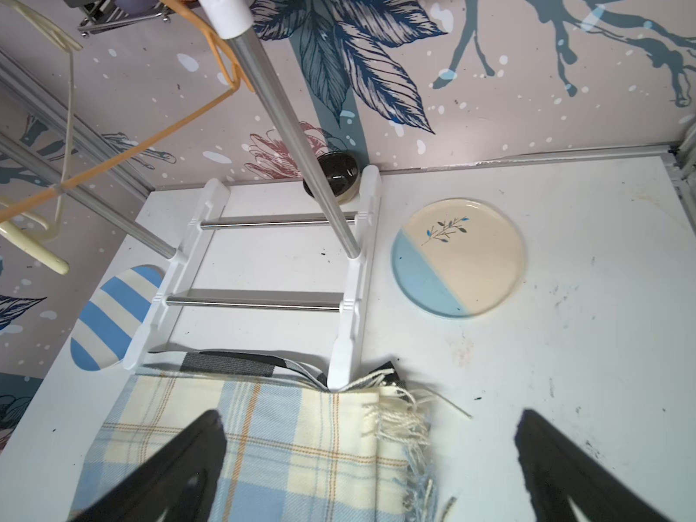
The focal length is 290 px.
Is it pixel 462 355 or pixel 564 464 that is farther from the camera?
pixel 462 355

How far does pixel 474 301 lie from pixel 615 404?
7.76 inches

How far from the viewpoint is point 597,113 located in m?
0.481

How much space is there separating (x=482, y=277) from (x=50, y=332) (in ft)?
2.897

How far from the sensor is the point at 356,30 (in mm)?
458

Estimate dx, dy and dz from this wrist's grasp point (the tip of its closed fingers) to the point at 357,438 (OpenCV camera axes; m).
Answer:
(0.006, 0.156, 0.271)

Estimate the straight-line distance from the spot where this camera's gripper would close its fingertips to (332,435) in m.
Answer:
0.332

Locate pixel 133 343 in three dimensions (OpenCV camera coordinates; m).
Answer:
(-0.366, 0.131, 0.533)

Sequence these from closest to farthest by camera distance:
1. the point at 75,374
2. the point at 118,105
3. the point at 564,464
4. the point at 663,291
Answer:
the point at 564,464 < the point at 663,291 < the point at 75,374 < the point at 118,105

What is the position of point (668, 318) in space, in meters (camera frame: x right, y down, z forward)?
(0.424, 0.071, 0.356)

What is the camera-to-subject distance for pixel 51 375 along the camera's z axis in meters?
0.610

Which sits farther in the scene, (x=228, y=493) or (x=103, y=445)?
(x=103, y=445)

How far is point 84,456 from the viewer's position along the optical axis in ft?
1.667

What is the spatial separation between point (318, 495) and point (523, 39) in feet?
2.161

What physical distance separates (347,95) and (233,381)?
0.503 meters

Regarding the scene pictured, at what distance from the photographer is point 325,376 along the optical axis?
44.7cm

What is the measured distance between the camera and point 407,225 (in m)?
0.526

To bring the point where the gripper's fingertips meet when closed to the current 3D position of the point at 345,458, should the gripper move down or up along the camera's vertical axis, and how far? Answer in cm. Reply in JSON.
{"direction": "down", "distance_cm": 17.9}

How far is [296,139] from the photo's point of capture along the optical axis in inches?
11.12

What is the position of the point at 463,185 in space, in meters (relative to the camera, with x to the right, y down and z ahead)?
(0.224, -0.135, 0.544)

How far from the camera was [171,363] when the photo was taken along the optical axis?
53.0 centimetres

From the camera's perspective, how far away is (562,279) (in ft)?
1.368

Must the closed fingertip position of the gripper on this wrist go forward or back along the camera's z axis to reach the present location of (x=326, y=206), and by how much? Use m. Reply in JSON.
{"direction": "forward", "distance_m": 0.256}

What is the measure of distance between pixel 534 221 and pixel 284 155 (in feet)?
1.735

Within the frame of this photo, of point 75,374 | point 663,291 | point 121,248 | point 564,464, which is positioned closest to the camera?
point 564,464

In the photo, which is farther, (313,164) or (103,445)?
(103,445)

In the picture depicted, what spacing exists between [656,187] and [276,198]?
69.9 centimetres
